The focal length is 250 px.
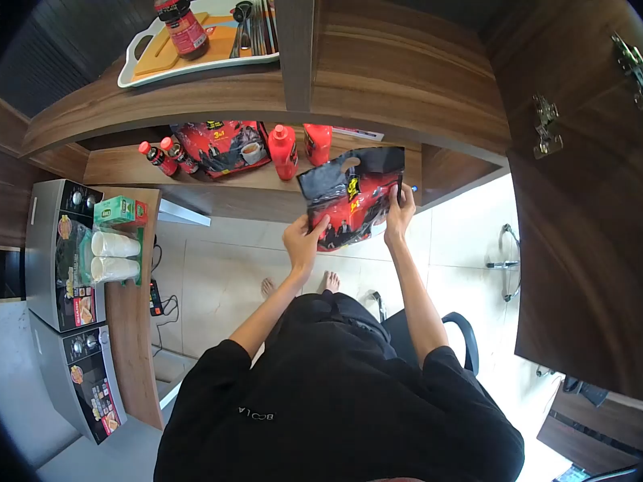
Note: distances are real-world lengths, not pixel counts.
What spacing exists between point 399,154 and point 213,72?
372 millimetres

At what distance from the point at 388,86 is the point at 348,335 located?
17.28 inches

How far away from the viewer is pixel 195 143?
57.1 cm

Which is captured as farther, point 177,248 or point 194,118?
point 177,248

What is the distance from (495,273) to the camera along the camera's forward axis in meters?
1.520

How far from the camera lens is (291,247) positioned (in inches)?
18.74

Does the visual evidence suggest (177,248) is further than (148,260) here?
Yes

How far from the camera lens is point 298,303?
0.677 m

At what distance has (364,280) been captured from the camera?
1487 millimetres

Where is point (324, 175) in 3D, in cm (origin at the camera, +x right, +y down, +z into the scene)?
(0.6, -12.2, 44.6)

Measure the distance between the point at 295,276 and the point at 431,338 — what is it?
281 millimetres

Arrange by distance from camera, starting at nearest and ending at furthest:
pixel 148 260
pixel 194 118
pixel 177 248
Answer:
pixel 194 118 < pixel 148 260 < pixel 177 248

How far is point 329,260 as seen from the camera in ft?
5.104

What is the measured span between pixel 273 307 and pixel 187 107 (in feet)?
1.240

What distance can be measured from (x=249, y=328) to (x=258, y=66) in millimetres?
438

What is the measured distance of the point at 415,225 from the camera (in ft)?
4.897

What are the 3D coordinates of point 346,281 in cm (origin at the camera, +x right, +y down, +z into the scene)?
(15.1, 24.9, 150.0)

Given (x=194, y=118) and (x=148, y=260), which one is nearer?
(x=194, y=118)

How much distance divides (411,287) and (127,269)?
2.606 feet

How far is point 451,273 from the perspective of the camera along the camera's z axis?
154.2 centimetres

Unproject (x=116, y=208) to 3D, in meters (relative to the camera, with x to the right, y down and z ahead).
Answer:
(-0.620, -0.096, 0.543)

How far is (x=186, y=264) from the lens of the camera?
1445 mm

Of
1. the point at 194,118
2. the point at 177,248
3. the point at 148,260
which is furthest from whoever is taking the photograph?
the point at 177,248
